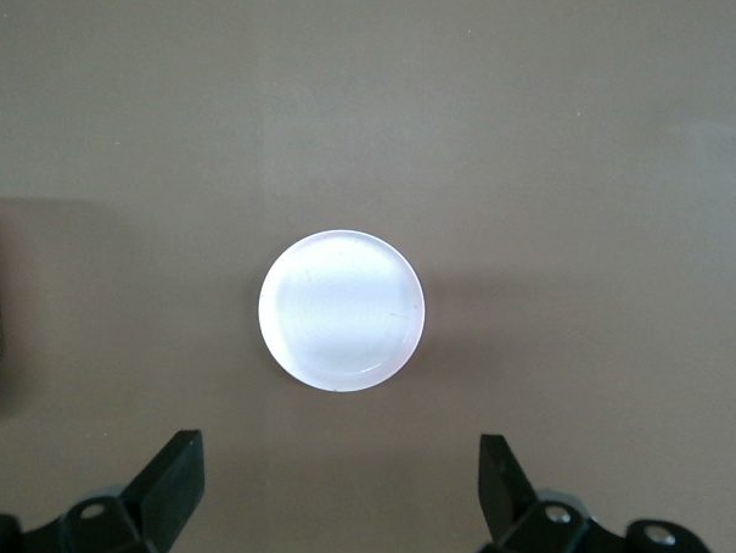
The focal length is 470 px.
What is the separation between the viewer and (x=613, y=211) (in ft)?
1.736

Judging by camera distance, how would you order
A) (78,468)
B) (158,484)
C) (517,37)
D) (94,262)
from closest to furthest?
(158,484)
(517,37)
(94,262)
(78,468)

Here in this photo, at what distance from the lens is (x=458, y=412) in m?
0.565

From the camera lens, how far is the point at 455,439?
1.871ft

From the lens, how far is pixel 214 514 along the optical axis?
0.586m

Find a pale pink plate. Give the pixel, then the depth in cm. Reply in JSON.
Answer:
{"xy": [342, 312], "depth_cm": 54.4}

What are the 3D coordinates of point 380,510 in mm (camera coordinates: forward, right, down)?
(584, 15, 292)

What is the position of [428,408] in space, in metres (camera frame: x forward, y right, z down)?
(0.564, 0.073, 0.158)

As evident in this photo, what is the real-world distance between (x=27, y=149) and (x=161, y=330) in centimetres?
24.5

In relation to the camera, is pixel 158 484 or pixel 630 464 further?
pixel 630 464

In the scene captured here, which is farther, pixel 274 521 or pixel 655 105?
pixel 274 521

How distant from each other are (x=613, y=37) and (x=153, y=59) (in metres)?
0.498

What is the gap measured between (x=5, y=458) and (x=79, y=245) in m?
0.281

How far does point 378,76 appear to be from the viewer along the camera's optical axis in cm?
50.7

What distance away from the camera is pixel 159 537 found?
0.399 feet

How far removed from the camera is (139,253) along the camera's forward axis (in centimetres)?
53.6

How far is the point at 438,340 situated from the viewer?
55.1 centimetres

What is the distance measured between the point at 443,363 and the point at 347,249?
17.6 centimetres
